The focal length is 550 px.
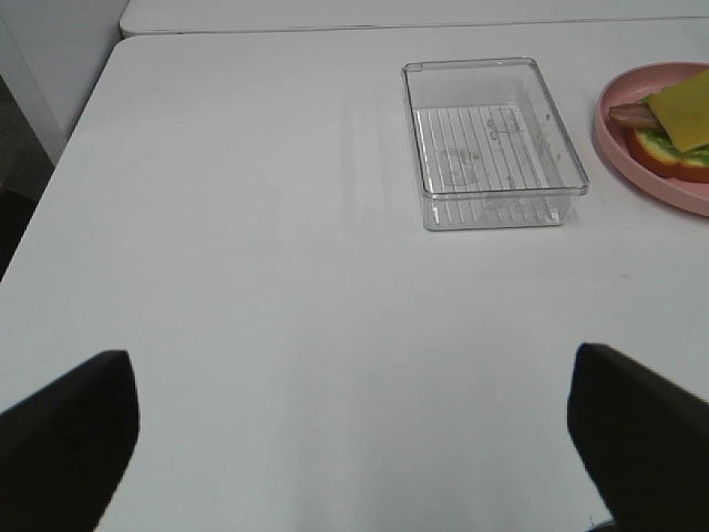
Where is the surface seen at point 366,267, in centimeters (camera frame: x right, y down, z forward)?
(1.1, 2.1, 44.7)

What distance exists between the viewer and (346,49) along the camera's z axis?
657 mm

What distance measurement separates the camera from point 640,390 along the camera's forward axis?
9.6cm

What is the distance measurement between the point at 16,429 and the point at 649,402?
10.2 cm

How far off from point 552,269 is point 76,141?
469 mm

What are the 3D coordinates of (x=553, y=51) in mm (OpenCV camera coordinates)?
(235, -222, 645)

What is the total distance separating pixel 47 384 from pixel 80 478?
1.100 ft

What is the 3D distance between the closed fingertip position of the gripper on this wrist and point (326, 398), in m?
0.265

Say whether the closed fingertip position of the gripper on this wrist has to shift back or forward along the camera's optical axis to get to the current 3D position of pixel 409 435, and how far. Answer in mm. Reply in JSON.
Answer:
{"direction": "forward", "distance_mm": 236}

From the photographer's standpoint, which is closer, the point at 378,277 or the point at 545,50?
the point at 378,277

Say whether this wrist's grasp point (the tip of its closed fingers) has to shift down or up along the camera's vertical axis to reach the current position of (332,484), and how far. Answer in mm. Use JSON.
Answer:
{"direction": "down", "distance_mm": 117}

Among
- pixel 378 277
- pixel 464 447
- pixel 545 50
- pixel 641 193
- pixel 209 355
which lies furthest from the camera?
pixel 545 50

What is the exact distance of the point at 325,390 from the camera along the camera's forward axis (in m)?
0.377

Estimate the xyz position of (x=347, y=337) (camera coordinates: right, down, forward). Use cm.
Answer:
(-0.4, 7.1, 40.4)

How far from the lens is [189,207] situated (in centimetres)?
49.2

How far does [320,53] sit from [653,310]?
0.448 metres

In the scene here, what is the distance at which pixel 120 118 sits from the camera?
1.896ft

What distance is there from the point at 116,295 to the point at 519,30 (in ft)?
1.803

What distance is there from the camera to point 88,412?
0.099 metres

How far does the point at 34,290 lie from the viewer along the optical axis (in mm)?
436

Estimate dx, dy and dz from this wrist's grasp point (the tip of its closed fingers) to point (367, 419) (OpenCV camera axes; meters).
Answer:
(0.010, 0.086, 0.243)

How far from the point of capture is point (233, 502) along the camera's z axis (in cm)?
33.2

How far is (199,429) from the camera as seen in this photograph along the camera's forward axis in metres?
0.362

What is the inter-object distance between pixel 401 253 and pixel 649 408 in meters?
0.363

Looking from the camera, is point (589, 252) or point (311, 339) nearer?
point (311, 339)

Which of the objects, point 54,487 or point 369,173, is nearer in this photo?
point 54,487

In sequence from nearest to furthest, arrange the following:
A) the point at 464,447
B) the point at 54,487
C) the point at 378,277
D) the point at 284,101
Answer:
the point at 54,487 < the point at 464,447 < the point at 378,277 < the point at 284,101
